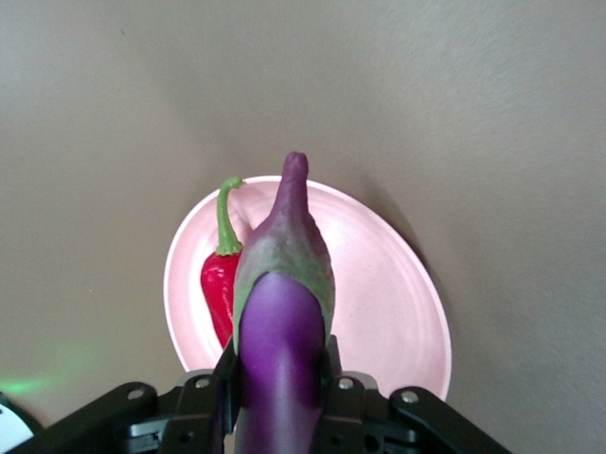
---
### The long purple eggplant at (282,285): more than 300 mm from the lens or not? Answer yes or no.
No

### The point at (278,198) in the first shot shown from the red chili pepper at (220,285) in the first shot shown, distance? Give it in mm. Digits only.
105

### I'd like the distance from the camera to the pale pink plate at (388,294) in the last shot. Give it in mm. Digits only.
219

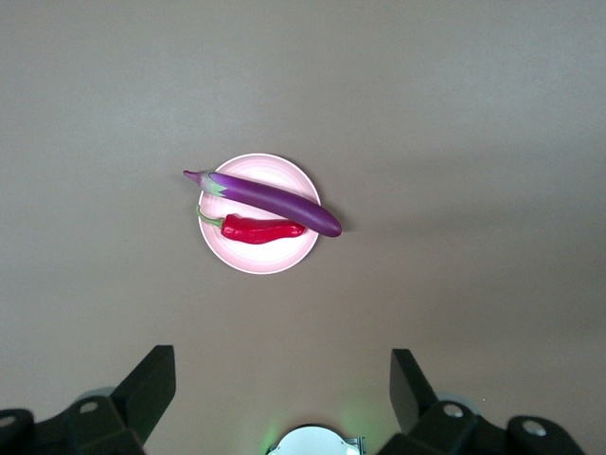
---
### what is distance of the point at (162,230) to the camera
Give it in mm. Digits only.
622

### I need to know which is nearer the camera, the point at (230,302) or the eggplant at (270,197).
eggplant at (270,197)

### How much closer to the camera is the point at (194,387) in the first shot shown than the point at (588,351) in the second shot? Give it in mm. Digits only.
557

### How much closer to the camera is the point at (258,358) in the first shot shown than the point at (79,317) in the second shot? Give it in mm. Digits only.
537

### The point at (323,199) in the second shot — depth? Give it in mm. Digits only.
607

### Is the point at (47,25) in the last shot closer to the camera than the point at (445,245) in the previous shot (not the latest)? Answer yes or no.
No

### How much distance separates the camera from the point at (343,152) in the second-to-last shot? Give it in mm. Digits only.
216

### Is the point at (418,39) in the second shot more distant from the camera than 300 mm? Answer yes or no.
Yes

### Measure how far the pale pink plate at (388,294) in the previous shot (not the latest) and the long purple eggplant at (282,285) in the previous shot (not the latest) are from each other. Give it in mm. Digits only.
109

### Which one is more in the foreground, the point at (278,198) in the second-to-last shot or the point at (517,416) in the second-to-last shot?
point at (278,198) in the second-to-last shot

